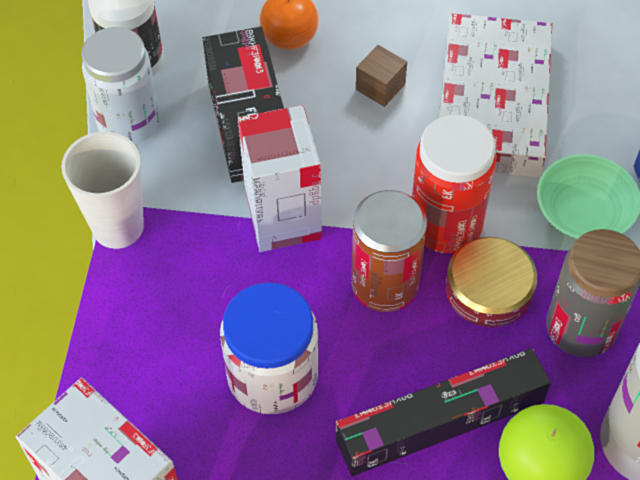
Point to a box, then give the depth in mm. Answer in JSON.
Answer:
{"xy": [281, 177], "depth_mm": 1142}

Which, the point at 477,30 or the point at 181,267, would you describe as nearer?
the point at 181,267

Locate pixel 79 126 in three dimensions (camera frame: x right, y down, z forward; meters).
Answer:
(-0.424, -0.200, 2.205)

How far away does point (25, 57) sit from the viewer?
7.501 ft

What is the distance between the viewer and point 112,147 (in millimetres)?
1198

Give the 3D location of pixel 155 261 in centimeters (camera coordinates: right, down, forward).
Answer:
(-16.3, 2.1, 124.1)

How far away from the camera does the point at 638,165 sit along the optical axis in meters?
1.28

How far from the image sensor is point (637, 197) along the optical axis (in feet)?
4.08

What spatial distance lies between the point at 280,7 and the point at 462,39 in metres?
0.20

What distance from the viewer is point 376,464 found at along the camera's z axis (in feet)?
3.68

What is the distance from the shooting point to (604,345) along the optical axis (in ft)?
3.81

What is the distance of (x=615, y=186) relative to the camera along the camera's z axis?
4.160 feet

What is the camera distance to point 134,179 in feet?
3.80

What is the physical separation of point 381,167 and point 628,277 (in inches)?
12.51

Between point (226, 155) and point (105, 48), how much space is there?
161 millimetres

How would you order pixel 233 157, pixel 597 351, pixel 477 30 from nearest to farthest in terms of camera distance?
pixel 597 351 → pixel 233 157 → pixel 477 30

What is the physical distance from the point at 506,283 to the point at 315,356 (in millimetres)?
204

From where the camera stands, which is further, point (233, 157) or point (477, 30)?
point (477, 30)
